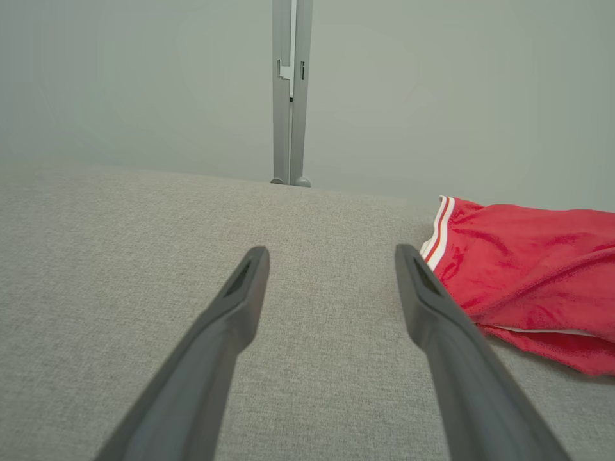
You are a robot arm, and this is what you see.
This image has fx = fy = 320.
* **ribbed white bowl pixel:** Not found.
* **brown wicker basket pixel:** Not in view.
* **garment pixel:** (564, 288)
